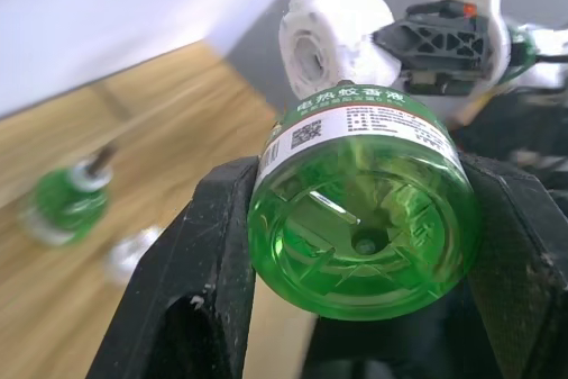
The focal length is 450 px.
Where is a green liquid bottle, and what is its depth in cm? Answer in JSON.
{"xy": [363, 217], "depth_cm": 8.1}
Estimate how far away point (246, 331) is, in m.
0.078
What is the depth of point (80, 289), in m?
0.277
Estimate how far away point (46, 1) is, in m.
0.255
